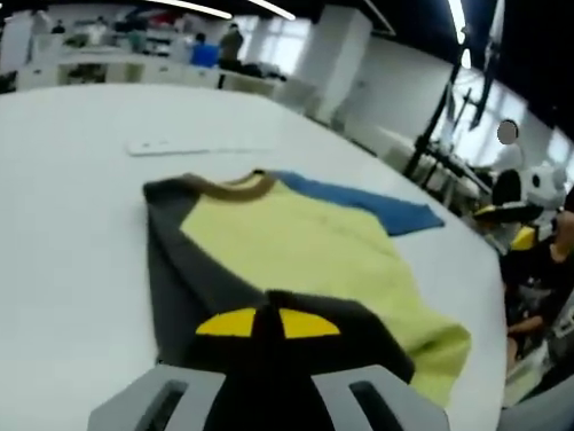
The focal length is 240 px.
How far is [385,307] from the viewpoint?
0.200 m

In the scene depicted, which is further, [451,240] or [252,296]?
[451,240]

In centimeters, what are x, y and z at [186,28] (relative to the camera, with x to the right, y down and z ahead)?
(-226.2, -441.3, 410.9)

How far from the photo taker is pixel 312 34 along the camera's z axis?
3767mm

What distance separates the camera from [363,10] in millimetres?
3130

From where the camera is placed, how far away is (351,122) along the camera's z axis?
13.190 feet

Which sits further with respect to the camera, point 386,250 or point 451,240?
point 451,240

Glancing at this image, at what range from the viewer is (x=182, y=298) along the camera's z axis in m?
0.143

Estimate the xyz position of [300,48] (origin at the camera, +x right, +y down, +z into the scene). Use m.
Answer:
(0.365, -3.468, 4.244)

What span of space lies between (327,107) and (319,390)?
176.77 inches

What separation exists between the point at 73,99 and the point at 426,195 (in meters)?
1.043

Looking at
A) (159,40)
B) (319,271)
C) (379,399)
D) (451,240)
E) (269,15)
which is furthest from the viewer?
(269,15)

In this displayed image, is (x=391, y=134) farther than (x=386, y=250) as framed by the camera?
Yes

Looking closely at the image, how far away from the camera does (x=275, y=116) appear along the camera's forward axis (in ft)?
2.533

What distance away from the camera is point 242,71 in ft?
7.772

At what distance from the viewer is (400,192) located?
22.52 inches

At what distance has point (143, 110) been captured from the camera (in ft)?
1.445

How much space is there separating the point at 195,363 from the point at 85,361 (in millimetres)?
96

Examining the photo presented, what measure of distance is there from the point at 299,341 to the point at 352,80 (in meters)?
4.895

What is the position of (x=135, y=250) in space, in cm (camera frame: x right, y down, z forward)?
(-12.3, 3.0, 17.0)

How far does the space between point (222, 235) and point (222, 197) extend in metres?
0.061

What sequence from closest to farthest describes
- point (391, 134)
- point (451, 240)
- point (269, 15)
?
point (451, 240) < point (391, 134) < point (269, 15)

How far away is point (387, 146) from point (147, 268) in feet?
7.570
